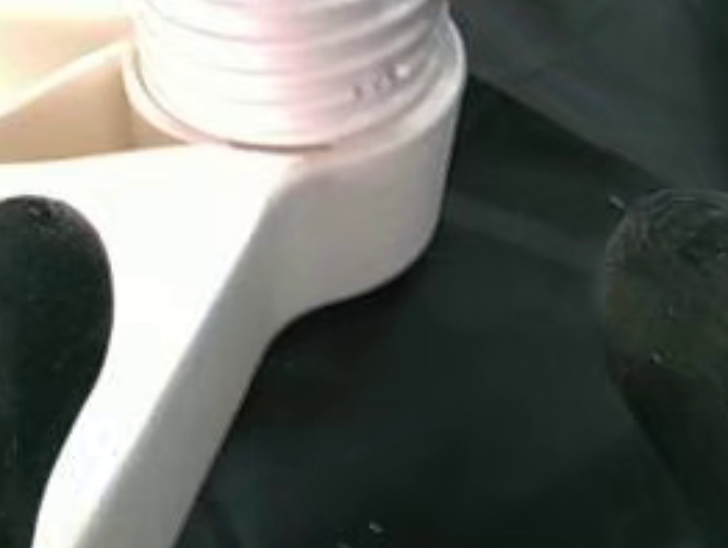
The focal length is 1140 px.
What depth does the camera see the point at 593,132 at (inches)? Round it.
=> 10
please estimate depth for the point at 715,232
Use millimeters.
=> 88
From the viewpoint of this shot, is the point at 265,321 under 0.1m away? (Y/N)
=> N
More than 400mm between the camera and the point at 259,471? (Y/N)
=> N
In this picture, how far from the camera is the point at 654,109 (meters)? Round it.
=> 0.27
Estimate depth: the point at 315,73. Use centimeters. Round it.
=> 17
